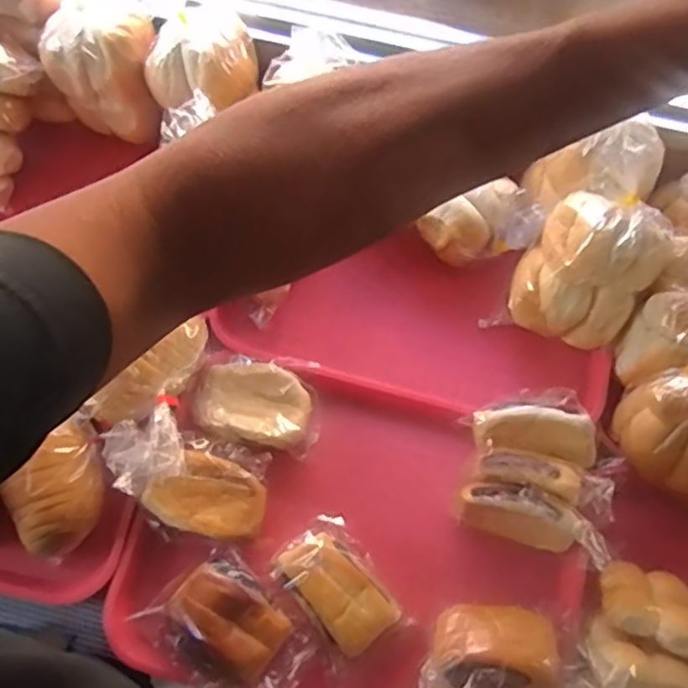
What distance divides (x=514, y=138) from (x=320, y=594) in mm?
454

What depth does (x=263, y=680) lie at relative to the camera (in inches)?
22.86

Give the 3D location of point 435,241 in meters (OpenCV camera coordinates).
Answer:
(0.093, -0.104, 0.675)

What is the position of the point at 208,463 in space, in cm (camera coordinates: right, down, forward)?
(-12.6, 11.1, 61.9)

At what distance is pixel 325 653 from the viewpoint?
1.950ft

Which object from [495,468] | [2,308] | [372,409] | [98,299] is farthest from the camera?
[372,409]

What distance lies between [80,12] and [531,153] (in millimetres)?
556

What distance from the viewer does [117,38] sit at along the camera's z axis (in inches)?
25.49

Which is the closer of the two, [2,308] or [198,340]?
[2,308]

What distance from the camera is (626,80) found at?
25.3cm

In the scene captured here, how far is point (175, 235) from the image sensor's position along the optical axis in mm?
247

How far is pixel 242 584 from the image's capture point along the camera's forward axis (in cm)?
59.8

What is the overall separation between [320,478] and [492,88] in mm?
482

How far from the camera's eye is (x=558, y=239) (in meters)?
0.625

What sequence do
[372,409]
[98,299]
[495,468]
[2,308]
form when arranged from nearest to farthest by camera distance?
[2,308] < [98,299] < [495,468] < [372,409]

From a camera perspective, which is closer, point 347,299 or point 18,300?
point 18,300

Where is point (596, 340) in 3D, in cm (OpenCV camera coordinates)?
(25.0, -0.4, 65.7)

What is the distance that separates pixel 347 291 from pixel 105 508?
32.2 centimetres

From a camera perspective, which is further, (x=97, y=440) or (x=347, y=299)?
(x=347, y=299)

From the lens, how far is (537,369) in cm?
69.6

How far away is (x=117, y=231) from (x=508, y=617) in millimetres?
496

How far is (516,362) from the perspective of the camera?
0.702m

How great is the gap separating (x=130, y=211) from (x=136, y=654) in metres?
0.469
